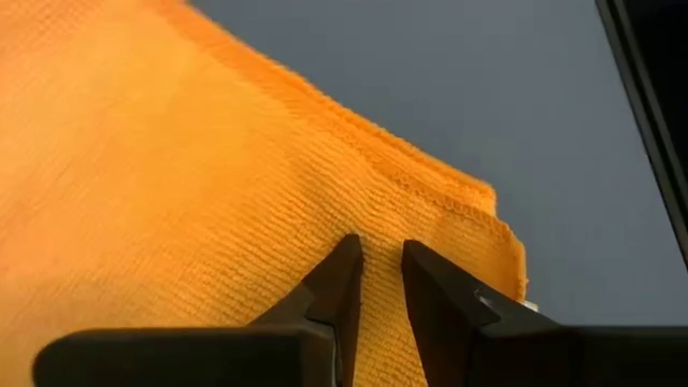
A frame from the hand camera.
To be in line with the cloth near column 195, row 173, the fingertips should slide 2.3 inches left.
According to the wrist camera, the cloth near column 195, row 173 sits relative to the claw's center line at 1.0 inches up.
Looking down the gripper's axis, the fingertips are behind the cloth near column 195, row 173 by 0.3 inches.
